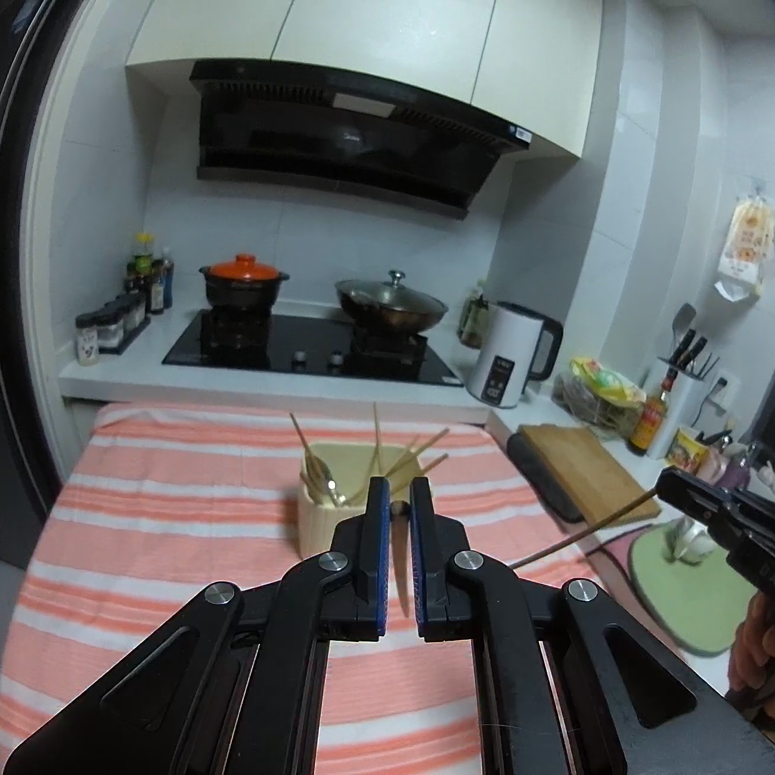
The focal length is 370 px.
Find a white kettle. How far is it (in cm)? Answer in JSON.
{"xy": [513, 357], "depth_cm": 83.5}
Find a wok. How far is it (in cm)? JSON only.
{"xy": [393, 304], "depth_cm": 95.4}
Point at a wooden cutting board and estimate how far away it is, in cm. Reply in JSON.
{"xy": [584, 471], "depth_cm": 65.7}
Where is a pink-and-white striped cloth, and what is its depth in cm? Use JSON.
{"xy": [160, 536], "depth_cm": 40.5}
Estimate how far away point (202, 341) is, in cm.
84.3
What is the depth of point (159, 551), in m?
0.384
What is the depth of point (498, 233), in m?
1.265
